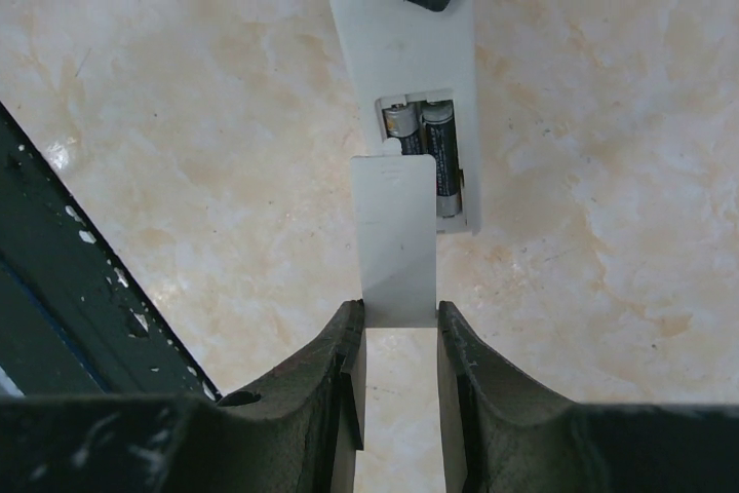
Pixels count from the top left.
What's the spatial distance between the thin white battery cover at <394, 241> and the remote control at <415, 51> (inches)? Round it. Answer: About 2 in.
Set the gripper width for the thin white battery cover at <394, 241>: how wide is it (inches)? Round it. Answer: About 1 in.
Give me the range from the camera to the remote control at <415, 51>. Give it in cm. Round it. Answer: About 12 cm.
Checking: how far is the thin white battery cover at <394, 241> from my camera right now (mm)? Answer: About 134 mm.
